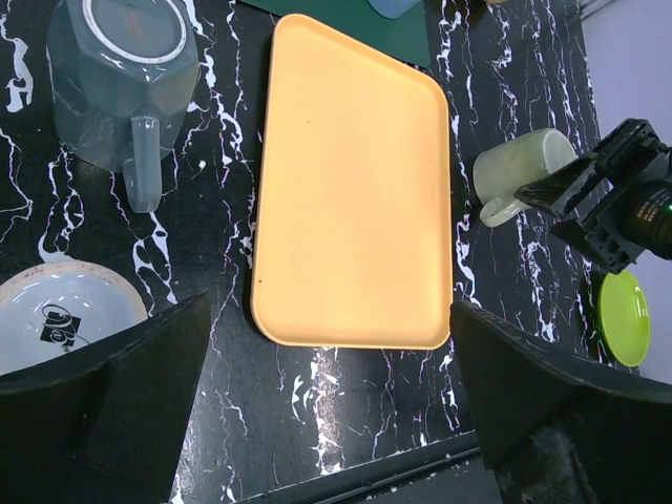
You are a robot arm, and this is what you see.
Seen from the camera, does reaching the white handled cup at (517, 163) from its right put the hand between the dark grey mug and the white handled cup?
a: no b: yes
a: no
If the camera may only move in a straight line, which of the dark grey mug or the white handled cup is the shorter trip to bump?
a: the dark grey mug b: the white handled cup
a: the dark grey mug
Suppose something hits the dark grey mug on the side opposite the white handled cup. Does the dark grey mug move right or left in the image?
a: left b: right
b: right
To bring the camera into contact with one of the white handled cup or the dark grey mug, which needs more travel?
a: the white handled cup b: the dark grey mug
a: the white handled cup
